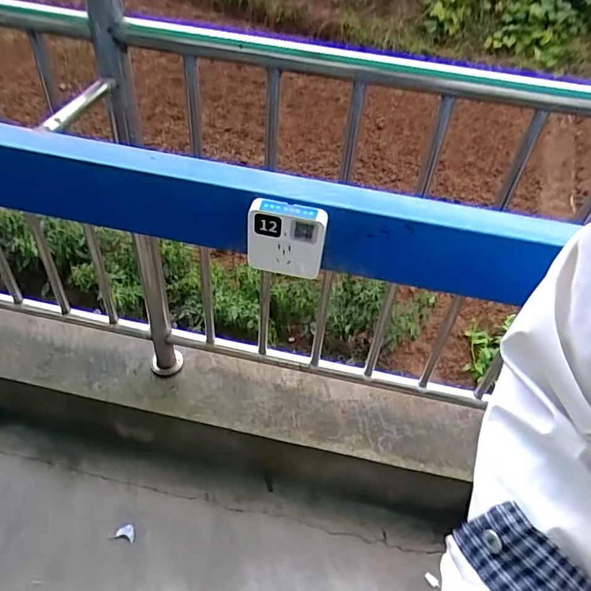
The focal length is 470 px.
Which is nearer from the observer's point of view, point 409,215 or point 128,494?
point 409,215

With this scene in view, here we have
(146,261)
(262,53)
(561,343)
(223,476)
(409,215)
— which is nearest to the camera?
(561,343)

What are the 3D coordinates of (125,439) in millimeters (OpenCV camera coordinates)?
(-438, 371, 1217)

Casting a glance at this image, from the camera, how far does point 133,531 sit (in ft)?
3.58

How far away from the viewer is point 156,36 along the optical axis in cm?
63.3

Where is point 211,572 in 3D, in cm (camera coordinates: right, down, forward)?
(-19.3, 63.2, 107.7)

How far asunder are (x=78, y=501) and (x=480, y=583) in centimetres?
107.2

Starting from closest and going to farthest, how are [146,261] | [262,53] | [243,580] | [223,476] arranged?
[262,53], [146,261], [243,580], [223,476]

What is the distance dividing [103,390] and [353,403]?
23.91 inches

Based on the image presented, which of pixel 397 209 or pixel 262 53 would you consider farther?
pixel 262 53

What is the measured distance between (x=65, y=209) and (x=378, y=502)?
101.2 cm

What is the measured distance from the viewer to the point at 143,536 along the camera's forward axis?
42.92 inches

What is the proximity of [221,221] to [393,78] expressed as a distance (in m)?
0.31

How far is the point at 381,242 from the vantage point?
0.54 m

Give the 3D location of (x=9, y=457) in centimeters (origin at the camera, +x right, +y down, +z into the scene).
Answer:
(-70.3, 39.9, 115.9)

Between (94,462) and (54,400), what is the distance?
19.1cm

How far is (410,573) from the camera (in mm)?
1098

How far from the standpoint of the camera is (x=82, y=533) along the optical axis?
107.7 cm

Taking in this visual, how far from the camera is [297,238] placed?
0.53 meters

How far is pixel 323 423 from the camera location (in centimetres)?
113.8

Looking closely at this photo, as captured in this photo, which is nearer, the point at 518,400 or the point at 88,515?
the point at 518,400

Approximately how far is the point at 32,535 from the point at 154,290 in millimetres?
620

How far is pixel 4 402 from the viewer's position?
3.827ft
